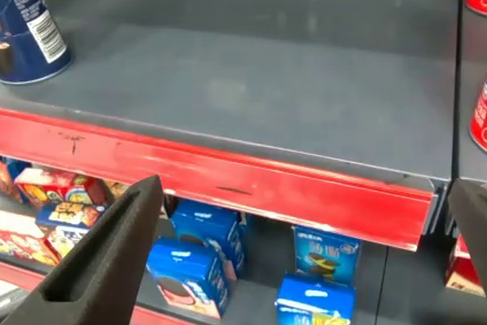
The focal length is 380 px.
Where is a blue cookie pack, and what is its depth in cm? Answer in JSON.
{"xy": [315, 303], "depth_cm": 49.6}
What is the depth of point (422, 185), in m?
0.23
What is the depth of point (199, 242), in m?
0.59
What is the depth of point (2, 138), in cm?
32.2
